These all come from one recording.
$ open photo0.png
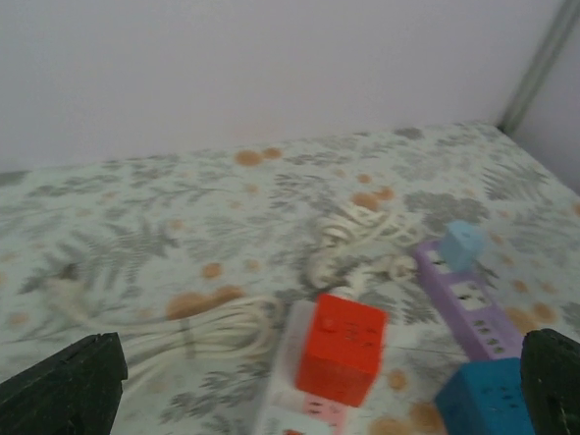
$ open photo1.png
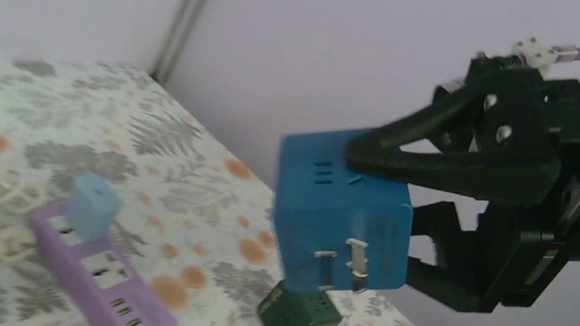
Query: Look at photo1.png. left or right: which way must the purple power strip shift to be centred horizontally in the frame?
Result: right
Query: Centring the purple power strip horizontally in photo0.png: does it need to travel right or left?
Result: left
